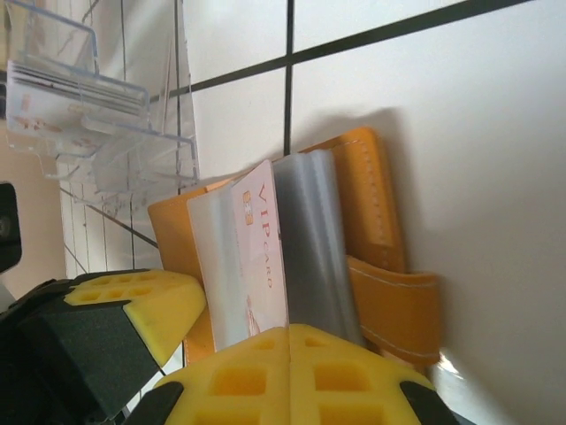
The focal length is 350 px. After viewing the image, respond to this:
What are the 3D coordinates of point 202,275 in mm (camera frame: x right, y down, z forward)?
(-40, 30, 174)

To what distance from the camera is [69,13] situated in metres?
0.41

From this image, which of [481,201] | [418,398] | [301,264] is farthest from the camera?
[301,264]

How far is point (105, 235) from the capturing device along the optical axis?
36.6cm

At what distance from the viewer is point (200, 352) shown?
19.6 centimetres

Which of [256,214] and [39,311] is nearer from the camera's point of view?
[256,214]

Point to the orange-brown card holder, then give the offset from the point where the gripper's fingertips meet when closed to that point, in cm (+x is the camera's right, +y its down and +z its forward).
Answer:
[389, 266], offset (2.7, -2.1, 0.1)

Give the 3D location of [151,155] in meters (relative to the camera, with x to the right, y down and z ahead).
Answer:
(-0.088, -0.041, 0.234)

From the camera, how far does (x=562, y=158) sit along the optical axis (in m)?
0.07

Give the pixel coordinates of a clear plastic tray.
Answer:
(88, 96)

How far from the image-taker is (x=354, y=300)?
0.10 metres

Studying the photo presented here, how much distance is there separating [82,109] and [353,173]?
0.14m

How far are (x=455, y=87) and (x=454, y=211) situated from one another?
29 millimetres

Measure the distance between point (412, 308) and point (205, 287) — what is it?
11.1 cm

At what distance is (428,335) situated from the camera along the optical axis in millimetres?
87

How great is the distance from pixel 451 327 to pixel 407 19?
0.08m

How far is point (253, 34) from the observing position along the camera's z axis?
0.455 ft

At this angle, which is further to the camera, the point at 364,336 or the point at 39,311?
the point at 39,311

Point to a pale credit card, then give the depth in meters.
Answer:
(261,256), 0.102 meters

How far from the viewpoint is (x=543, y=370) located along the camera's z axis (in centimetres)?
7.3
